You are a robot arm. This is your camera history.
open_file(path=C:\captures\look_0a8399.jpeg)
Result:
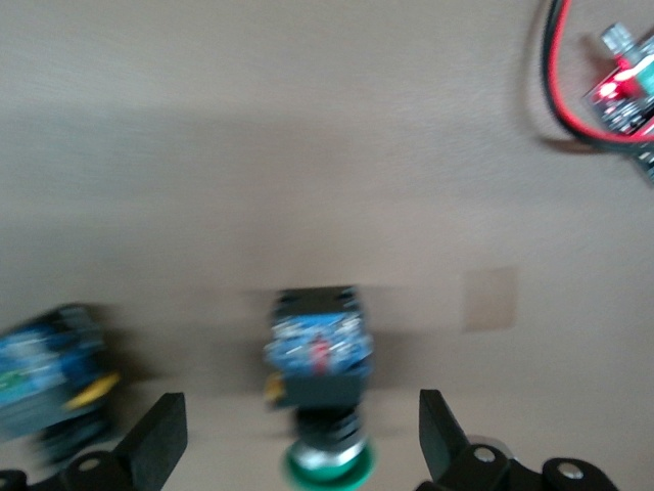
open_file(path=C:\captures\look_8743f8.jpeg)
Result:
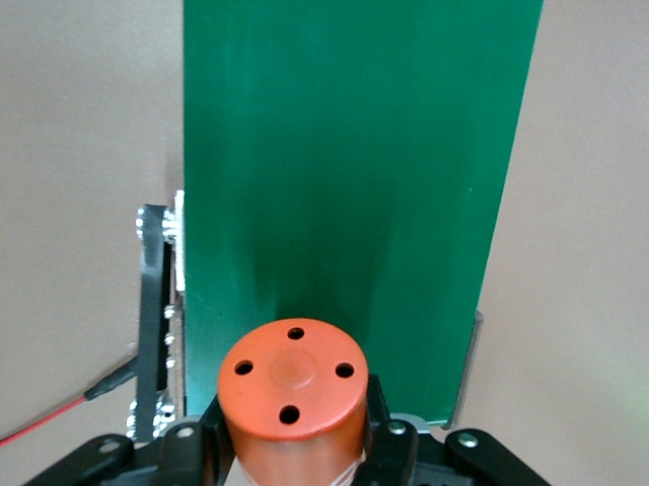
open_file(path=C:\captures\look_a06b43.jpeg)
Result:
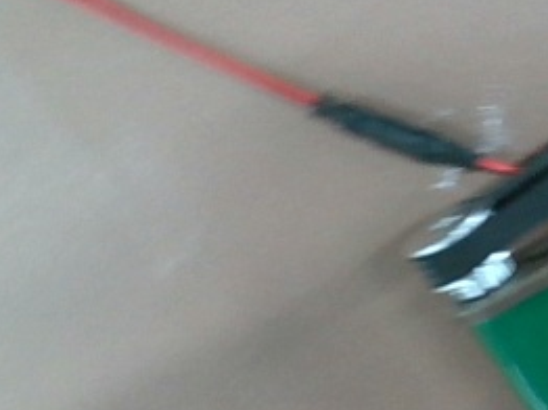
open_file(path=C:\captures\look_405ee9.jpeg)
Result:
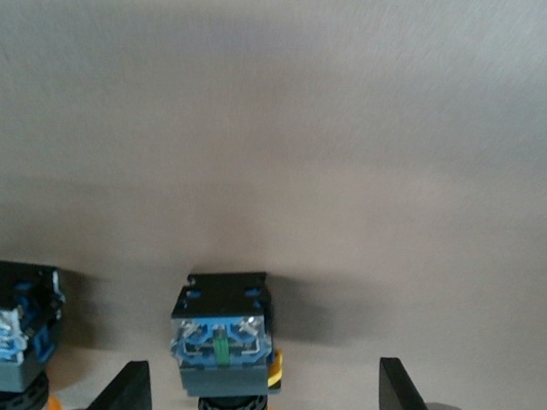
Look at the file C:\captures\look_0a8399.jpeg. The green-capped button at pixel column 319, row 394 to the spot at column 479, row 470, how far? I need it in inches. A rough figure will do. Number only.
3

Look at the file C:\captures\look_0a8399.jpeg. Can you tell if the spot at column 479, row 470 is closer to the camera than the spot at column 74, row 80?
yes

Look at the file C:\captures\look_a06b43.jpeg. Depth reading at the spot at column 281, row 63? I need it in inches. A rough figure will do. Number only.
11

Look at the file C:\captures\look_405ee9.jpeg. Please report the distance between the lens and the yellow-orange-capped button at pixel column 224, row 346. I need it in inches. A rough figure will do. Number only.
6

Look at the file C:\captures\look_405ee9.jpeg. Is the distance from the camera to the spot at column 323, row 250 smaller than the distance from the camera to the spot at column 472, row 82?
no

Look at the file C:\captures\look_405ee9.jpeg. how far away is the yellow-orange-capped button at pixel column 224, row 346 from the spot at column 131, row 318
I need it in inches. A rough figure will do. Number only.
2

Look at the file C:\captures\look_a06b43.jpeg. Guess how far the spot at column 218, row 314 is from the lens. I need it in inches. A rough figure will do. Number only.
13

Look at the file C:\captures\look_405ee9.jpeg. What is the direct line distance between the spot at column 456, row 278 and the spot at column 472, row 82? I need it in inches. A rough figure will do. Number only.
3

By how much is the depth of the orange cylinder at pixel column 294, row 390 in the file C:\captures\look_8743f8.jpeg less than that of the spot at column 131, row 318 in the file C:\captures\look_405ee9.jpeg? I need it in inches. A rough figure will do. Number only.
2

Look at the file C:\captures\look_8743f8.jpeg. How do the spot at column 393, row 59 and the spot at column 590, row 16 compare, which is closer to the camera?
spot at column 393, row 59

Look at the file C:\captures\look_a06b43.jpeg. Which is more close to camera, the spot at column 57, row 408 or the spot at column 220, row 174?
spot at column 220, row 174

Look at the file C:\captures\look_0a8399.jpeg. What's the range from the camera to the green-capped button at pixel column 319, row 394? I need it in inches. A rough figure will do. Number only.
6

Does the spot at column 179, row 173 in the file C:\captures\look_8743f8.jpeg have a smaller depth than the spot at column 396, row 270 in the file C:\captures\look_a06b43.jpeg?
yes

